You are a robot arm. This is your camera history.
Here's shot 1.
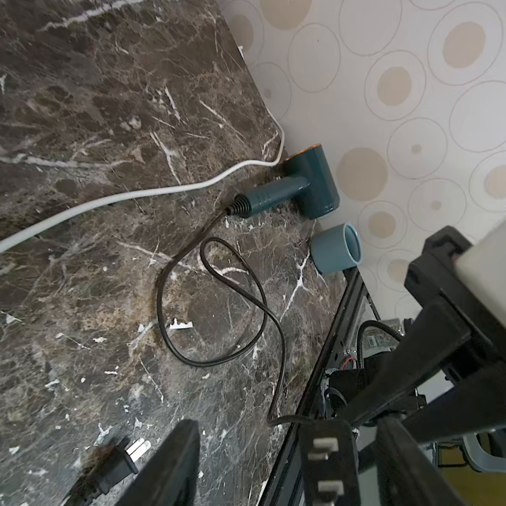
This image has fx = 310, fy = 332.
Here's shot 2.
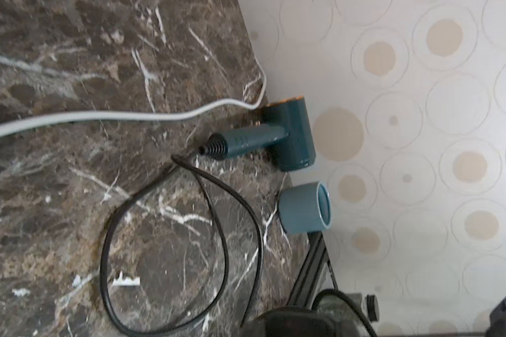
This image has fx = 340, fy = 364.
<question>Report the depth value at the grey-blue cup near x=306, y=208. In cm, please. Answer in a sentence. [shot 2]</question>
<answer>I'd estimate 55.2 cm.</answer>
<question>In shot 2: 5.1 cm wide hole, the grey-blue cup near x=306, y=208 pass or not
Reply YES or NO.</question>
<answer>NO</answer>
